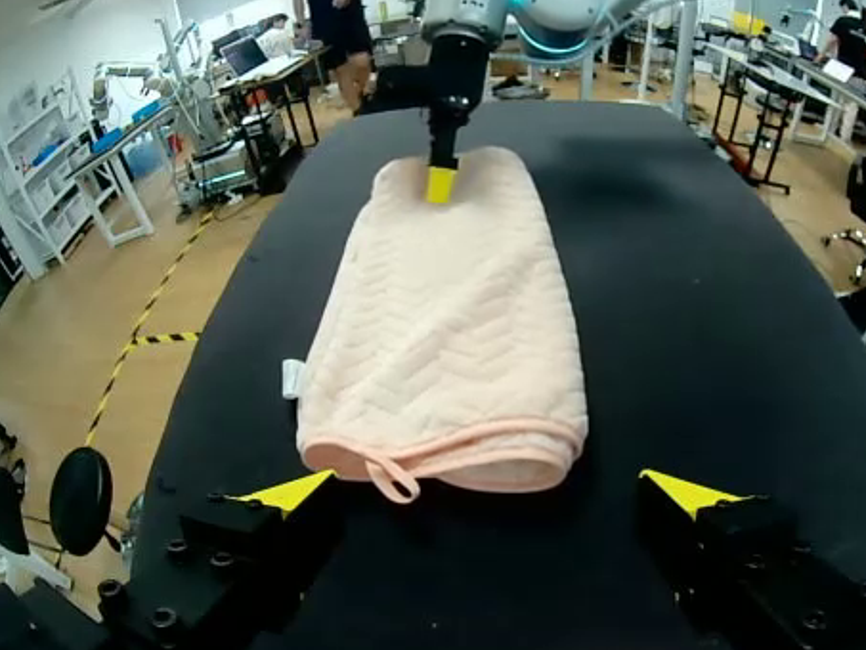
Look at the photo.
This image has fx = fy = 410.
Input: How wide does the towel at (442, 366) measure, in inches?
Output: about 7.1 in
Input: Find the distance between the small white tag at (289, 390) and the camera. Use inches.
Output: about 10.9 in
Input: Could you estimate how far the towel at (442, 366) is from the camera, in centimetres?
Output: about 24.7 cm
